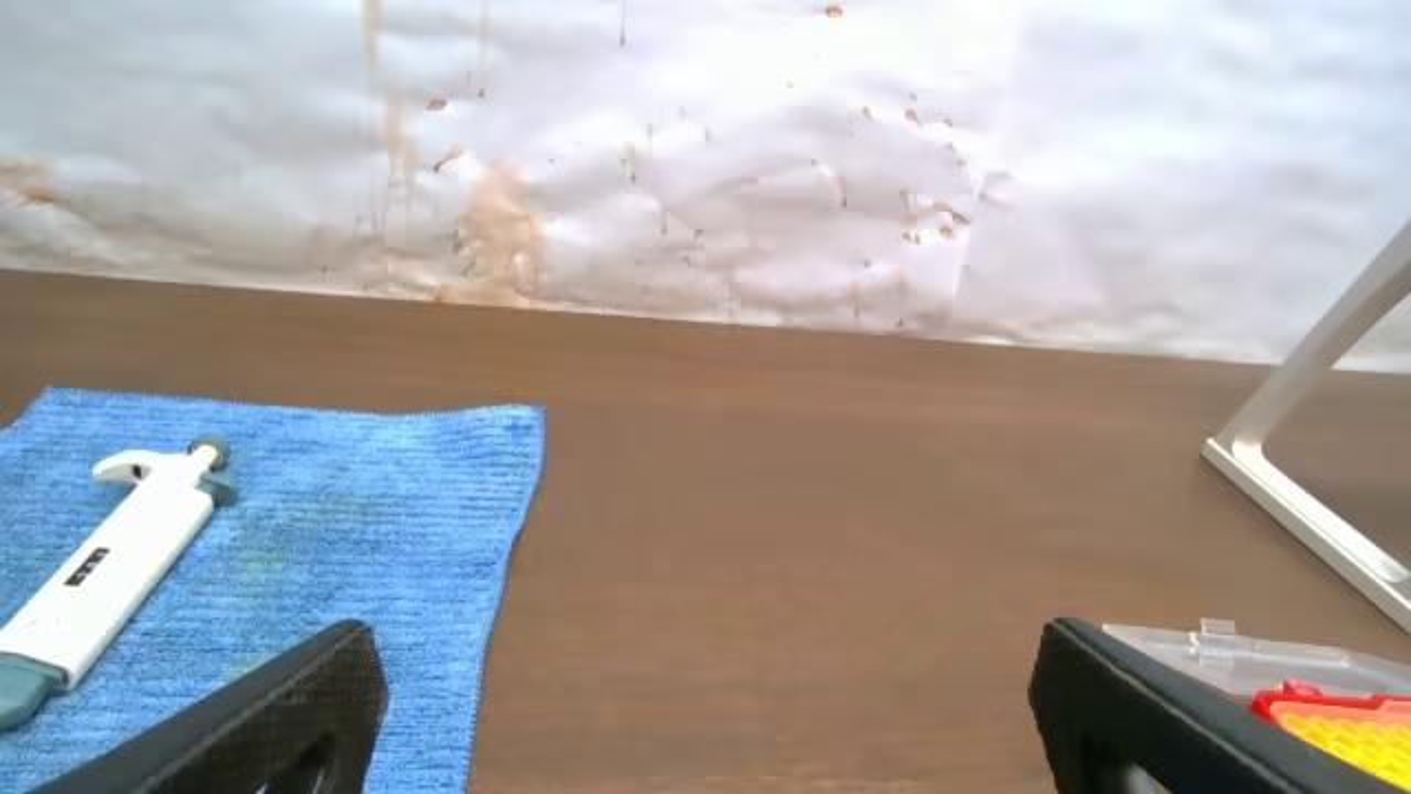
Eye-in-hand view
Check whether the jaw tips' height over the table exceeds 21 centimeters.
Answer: No
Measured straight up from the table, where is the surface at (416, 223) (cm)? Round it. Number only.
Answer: 6
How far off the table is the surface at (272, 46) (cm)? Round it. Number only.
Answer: 18
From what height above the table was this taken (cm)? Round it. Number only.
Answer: 25
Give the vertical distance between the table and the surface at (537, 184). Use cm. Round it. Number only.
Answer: 10
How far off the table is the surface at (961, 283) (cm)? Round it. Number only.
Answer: 5
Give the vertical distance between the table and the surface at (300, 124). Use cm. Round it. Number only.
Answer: 13
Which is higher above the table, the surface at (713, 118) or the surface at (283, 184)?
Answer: surface at (713, 118)
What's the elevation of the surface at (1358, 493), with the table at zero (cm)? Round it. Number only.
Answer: 0
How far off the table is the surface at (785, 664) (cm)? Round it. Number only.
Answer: 0
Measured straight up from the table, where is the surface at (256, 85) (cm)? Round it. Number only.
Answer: 15
